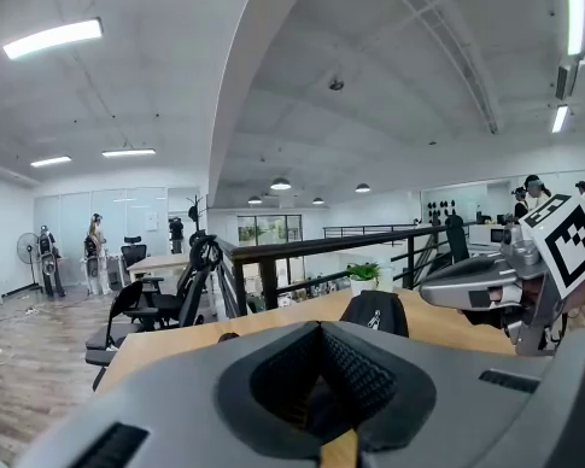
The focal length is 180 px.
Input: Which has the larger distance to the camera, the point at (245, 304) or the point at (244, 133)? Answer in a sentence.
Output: Depth comparison of the point at (245, 304) and the point at (244, 133): the farther is the point at (244, 133).
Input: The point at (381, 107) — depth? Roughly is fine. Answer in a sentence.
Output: The image puts the point at (381, 107) at a depth of 11 feet.
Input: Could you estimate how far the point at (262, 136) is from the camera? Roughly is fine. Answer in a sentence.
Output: The point at (262, 136) has a depth from the camera of 15 feet.
